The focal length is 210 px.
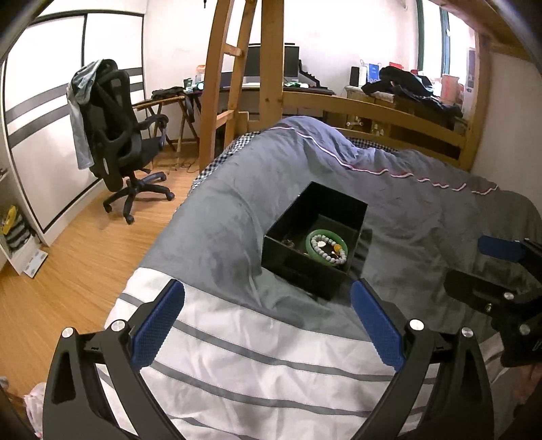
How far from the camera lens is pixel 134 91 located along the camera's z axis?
5.292ft

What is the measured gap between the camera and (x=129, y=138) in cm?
94.9

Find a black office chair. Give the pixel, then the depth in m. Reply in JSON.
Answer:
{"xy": [115, 135], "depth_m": 0.916}

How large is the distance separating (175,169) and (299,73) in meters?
1.46

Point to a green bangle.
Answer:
(310, 241)

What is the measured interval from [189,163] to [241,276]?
189.3 cm

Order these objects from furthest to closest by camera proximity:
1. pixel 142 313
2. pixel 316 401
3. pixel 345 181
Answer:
pixel 345 181, pixel 316 401, pixel 142 313

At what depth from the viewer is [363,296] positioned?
9.4 centimetres

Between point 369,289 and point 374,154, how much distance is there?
67.5 cm

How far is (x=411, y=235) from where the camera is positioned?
354mm

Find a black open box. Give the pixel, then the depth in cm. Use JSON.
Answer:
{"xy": [304, 273], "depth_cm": 26.5}

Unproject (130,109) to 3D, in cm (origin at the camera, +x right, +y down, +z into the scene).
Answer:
(-78.9, -65.8, 86.0)

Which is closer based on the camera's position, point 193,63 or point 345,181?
point 345,181

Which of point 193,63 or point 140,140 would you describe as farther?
point 193,63

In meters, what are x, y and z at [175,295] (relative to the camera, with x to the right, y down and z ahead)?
(-0.048, 0.037, 0.096)

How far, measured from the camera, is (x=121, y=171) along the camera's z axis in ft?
3.43

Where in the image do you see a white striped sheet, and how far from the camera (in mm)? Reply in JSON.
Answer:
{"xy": [256, 365], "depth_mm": 182}

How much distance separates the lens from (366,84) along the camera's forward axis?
878 mm

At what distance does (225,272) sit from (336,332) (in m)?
0.15

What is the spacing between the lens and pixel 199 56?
1.50 meters

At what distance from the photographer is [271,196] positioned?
393mm

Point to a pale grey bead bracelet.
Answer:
(329, 250)
